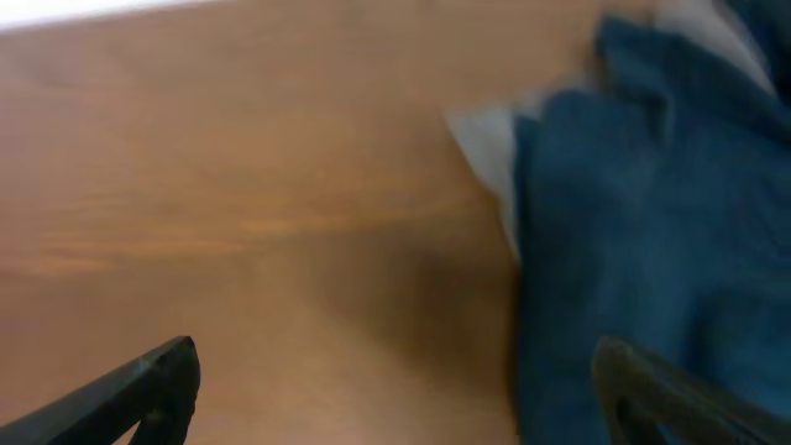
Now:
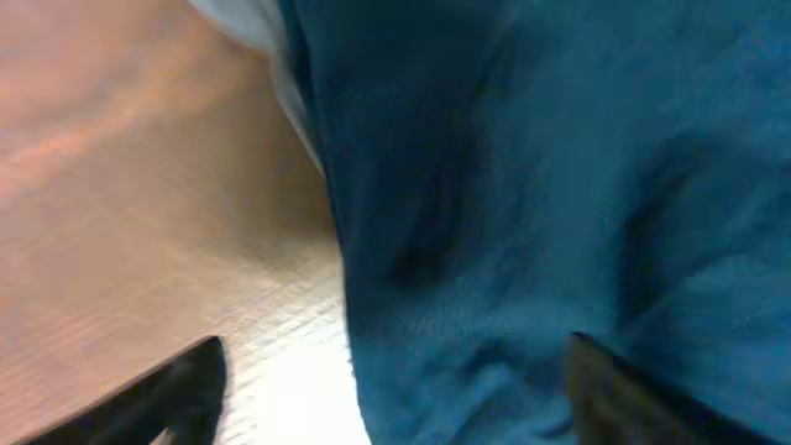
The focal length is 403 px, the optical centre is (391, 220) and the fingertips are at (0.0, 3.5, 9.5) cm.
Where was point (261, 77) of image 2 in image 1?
[489, 215]
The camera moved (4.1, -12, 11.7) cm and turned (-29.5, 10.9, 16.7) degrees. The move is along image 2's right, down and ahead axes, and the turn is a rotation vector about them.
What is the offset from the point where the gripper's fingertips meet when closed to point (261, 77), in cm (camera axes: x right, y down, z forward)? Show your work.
Match in image 1: (489, 215)
Lens distortion: small
Without the rotation = (489, 215) rotated by (29.5, -10.9, -16.7) degrees = (380, -31)
Parallax in x = 380 − 261 = 119 px
Pixels from centre = 380 − 391 = -11 px
Depth = (focal length × move right − pixels from centre × move ahead) ÷ parallax = (403 × 4.1 − (-11) × 11.7) ÷ 119 = (1652.3 − (-128.7)) ÷ 119 = 1781 ÷ 119 = 15.0 cm
Right of the camera = (x − centre x) × depth ÷ focal length = (261 − 391) × 15.0 ÷ 403 = -4.8 cm
Down from the camera = (y − centre y) × depth ÷ focal length = (77 − 220) × 15.0 ÷ 403 = -5.3 cm
Offset = (right, down, depth) − fingertips = (-4.8, -5.3, 15.0) − (0.0, 3.5, 9.5) = (-4.8, -8.8, 5.5) cm
Would closing now pinch that exact spot? no
